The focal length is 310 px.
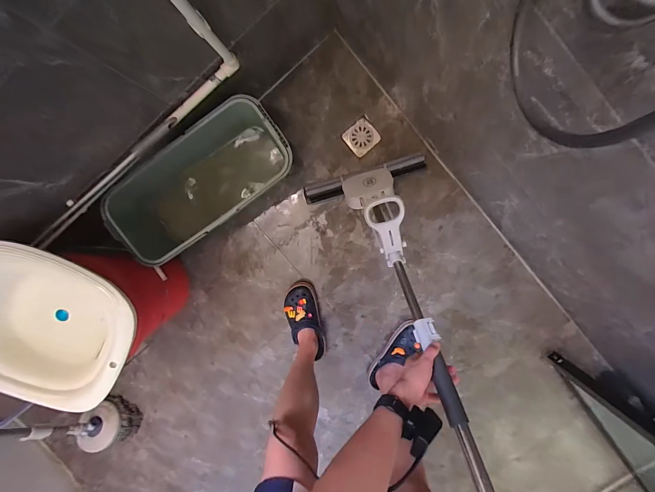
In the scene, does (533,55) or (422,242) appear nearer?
(533,55)

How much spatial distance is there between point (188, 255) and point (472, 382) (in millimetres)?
1095

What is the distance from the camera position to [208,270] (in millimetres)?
1082

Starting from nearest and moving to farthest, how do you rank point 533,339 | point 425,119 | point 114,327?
1. point 114,327
2. point 425,119
3. point 533,339

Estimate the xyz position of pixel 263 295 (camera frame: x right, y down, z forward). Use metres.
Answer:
(-0.223, 0.173, 1.068)

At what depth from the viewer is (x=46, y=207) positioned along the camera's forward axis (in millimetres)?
638

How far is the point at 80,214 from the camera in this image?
0.755 m

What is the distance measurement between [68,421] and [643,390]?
6.428 ft

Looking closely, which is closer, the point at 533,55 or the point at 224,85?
the point at 533,55

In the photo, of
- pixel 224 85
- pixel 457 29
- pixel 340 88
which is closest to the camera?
pixel 457 29

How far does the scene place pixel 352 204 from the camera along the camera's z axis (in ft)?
3.014

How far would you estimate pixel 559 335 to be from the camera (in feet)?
3.513

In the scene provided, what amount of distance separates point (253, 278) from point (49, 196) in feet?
1.872

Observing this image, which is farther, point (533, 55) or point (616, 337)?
point (616, 337)

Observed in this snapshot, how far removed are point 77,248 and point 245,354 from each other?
0.628 metres

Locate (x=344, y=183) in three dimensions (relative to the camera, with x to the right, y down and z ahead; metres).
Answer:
(0.052, -0.191, 0.934)

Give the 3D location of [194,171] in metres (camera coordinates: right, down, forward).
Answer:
(-0.414, -0.232, 0.953)

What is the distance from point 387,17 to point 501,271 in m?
0.848

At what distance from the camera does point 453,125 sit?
0.772m

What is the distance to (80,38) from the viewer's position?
447 mm

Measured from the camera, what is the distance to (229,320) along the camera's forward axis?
108.2 centimetres

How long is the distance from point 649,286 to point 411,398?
52.5 centimetres

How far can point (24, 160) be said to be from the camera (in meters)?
0.520
